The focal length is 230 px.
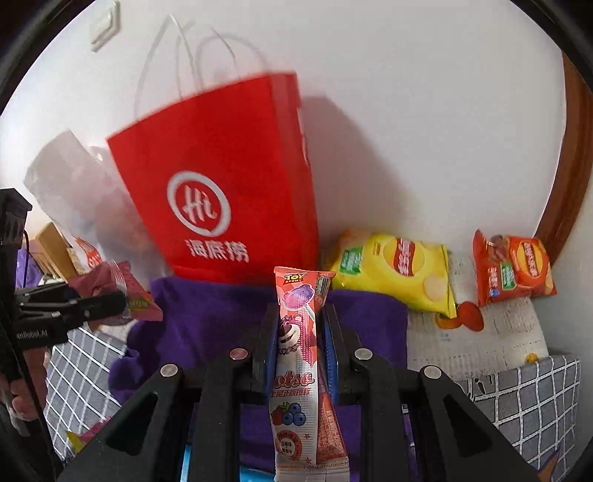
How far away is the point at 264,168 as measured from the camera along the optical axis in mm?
185

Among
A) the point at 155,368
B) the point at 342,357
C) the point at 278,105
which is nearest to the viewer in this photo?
the point at 342,357

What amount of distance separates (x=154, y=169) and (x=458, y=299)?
431 mm

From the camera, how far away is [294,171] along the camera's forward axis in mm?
203

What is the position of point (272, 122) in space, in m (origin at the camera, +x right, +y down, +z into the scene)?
(-0.021, -0.099, 0.154)

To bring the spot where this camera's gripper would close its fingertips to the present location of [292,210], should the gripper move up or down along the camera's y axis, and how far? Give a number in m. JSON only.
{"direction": "up", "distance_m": 0.075}

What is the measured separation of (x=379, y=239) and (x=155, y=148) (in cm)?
30.4

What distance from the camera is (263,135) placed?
0.16m

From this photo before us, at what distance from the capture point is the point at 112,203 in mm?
258

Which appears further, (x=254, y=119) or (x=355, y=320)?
(x=355, y=320)

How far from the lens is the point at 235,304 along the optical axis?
29.8cm

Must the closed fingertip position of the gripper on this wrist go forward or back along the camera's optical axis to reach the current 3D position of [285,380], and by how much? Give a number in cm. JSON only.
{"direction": "back", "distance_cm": 4.5}

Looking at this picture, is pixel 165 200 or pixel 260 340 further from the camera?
pixel 165 200

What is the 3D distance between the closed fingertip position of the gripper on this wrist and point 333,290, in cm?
15.4

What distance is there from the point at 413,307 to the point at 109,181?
481 millimetres

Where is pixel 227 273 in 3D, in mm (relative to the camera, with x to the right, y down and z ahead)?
(-98, 29, 296)

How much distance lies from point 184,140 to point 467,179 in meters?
0.37

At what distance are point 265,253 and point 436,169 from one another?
0.26 meters

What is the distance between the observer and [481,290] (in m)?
0.26

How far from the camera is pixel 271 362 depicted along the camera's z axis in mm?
77

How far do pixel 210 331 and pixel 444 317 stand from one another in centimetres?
31.6

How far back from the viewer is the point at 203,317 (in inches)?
11.57

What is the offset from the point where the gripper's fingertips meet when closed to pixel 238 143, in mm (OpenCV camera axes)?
(-53, -128, 43)

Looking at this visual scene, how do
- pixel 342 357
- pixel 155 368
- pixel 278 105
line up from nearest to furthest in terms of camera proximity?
pixel 342 357, pixel 278 105, pixel 155 368

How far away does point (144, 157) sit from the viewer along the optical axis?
194 mm

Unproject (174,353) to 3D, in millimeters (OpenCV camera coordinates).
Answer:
(-169, 135, 251)

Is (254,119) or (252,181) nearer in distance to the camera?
(254,119)
